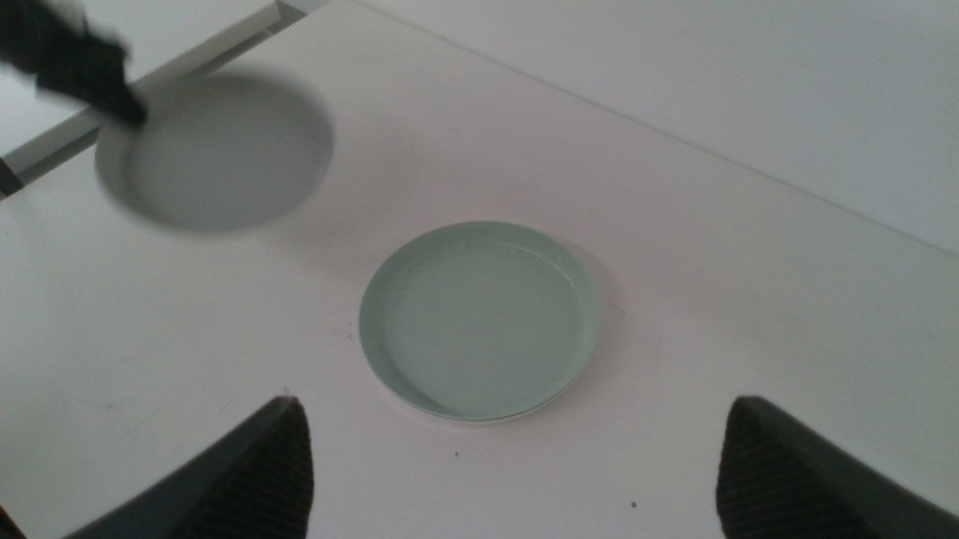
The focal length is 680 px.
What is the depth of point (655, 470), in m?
0.466
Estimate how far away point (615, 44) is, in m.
0.646
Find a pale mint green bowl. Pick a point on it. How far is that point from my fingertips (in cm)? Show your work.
Where the fingertips would meet: pixel (517, 448), depth ≈ 11.9 cm
Pale mint green bowl: pixel (481, 307), depth ≈ 54.7 cm
Ahead = object depth - fingertip depth = 54.7 - 11.9 = 42.8 cm
Right of the fingertips ≈ -0.5 cm
Down from the fingertips ≈ 0.1 cm
Distance = √(ahead² + right² + down²) = √(42.8² + (-0.5)² + 0.1²) = 42.8 cm
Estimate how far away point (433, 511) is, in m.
0.452
